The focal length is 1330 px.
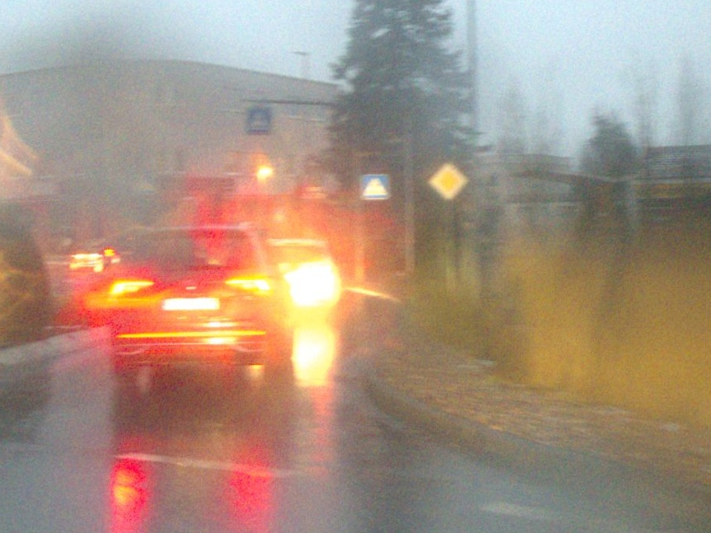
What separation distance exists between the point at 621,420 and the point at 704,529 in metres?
2.76

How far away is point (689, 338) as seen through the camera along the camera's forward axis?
10.8 meters

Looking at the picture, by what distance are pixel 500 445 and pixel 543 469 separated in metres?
0.59

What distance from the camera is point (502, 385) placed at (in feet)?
41.5

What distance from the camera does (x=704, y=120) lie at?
22.3 m

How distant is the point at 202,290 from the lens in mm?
13211

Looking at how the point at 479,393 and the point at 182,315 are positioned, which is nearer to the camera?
the point at 479,393

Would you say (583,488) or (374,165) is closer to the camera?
(583,488)

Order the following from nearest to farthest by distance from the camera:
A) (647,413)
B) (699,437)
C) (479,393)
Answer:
(699,437), (647,413), (479,393)

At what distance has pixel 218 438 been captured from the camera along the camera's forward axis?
1316 cm

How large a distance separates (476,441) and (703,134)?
45.2 feet

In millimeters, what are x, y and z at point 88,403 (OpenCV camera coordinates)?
(-2593, 1264, 13010)

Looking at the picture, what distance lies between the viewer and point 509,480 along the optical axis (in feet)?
28.1

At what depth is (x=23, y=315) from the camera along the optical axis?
1872cm

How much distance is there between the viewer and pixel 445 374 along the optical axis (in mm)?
13368

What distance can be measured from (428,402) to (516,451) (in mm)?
2266

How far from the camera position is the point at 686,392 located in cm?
1034

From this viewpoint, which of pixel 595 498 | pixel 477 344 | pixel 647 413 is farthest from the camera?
pixel 477 344

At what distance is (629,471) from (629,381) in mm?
3068

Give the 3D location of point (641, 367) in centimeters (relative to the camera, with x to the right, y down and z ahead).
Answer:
(237, 79, 1101)

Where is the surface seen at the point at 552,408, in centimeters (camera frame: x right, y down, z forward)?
(159, 109, 1074)

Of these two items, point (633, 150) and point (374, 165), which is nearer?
point (633, 150)

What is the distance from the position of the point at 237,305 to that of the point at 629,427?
16.1 ft
